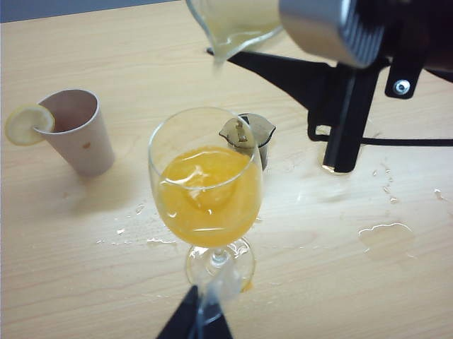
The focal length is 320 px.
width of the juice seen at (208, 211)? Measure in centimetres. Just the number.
7.1
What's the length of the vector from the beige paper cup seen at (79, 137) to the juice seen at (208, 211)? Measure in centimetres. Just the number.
22.7
